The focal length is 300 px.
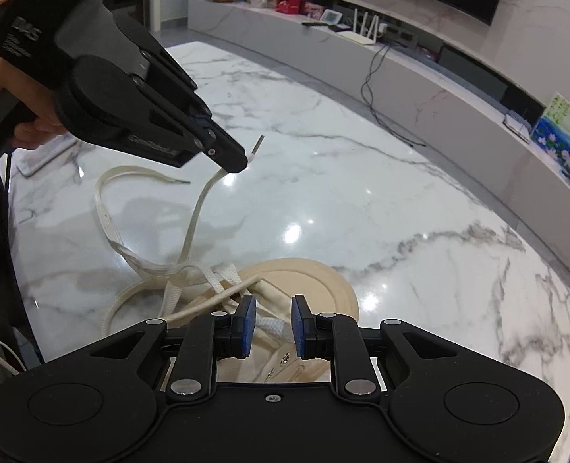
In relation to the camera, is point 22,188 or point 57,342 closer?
point 57,342

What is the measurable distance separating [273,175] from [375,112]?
4.084ft

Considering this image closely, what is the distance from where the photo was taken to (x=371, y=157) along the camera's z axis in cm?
41.5

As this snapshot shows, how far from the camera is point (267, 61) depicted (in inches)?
64.78

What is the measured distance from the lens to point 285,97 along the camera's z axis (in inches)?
19.48

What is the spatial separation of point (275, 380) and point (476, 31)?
1601 millimetres

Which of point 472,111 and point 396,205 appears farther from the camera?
point 472,111

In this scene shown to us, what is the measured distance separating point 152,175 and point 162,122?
0.221 metres

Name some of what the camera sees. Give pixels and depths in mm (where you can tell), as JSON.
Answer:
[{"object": "marble table", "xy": [395, 201], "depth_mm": 362}, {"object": "beige shoe", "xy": [316, 281], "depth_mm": 204}, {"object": "flat white lace", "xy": [197, 217]}]

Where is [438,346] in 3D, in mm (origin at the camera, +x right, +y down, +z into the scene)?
(44, 33, 72)

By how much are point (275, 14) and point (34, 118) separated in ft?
6.225

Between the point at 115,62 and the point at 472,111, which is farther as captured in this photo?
the point at 472,111

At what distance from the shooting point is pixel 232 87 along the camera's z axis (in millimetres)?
497

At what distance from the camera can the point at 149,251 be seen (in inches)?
10.39

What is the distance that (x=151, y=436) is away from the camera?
38mm

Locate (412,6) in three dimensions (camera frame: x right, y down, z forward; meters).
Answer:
(0.670, -1.152, 1.098)

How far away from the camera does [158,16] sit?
1.905 metres

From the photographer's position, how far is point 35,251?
0.235m
